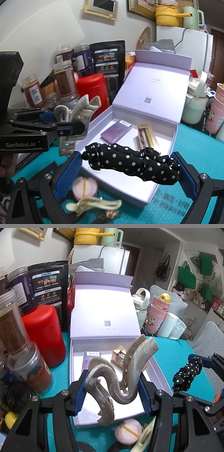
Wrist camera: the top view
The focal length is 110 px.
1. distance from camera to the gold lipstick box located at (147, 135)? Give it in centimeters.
27.7 centimeters
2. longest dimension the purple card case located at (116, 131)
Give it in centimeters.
9.4 centimeters
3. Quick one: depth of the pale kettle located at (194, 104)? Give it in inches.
12.6 inches
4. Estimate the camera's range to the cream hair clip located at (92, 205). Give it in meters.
0.141 meters
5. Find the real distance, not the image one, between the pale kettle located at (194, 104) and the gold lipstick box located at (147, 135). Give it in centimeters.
19.8 centimeters
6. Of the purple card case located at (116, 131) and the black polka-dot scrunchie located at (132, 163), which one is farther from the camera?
the purple card case
